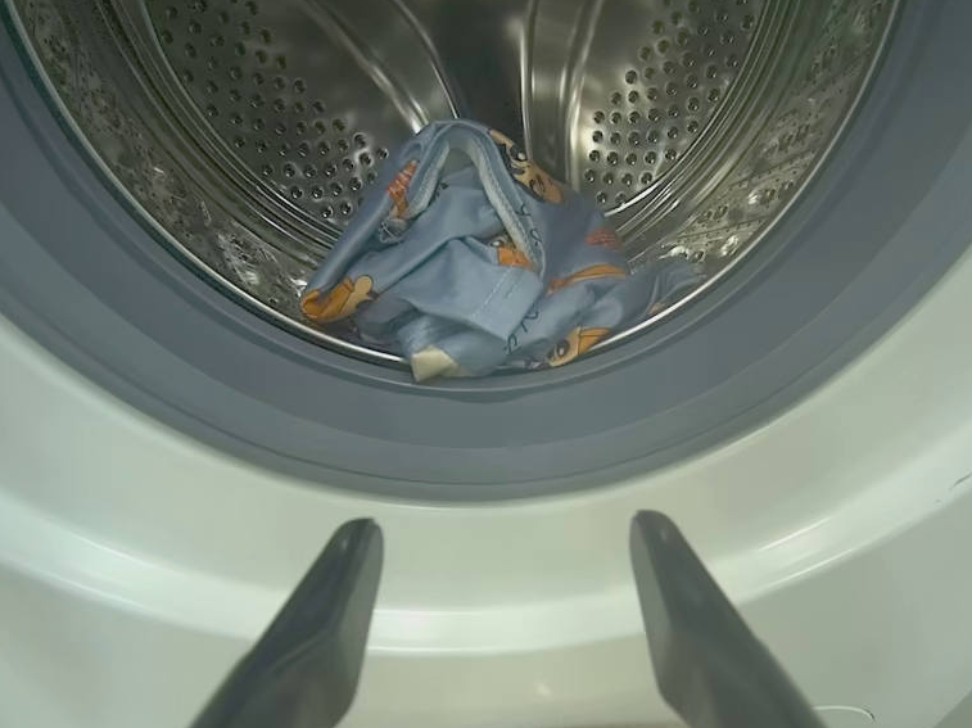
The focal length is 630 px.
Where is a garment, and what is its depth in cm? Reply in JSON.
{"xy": [474, 280], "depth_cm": 26.6}
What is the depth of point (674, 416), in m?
0.227
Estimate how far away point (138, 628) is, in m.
0.258
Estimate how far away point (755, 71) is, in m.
0.470
